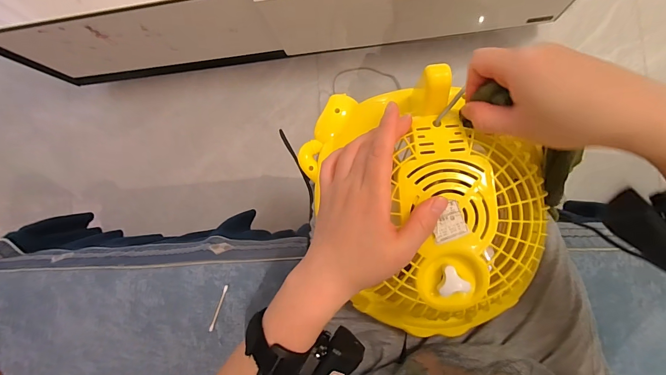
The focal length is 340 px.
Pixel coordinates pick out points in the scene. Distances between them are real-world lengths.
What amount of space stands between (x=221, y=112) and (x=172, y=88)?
0.565ft

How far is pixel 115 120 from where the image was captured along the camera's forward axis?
1.028m

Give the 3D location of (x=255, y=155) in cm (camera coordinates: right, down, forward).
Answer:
(-21.4, -8.7, 92.6)

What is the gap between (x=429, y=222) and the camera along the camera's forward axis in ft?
0.848

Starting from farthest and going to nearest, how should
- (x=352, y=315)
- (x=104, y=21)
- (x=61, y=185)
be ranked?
(x=61, y=185)
(x=104, y=21)
(x=352, y=315)

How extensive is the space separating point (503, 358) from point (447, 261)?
0.557 feet

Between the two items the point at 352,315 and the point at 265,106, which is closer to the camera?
the point at 352,315

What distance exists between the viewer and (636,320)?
429 mm

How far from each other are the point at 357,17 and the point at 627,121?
0.789 m

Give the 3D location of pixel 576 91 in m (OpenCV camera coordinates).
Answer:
(0.151, -0.059, 0.209)

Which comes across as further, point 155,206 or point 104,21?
point 155,206

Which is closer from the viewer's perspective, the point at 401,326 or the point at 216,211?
the point at 401,326

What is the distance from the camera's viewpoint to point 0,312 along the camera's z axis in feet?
1.865

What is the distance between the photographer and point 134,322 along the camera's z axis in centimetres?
52.4

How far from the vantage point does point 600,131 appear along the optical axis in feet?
0.679

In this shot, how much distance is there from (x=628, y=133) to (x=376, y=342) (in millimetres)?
313

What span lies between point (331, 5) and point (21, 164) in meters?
1.282

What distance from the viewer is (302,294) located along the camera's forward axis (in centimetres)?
26.5

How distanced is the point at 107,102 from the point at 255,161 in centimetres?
53.4

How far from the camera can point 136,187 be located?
0.970m

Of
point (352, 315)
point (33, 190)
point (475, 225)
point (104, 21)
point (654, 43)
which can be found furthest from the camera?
point (33, 190)

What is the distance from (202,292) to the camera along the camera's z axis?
51.4cm

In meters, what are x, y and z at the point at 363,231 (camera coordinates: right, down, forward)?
(0.023, 0.033, 0.251)
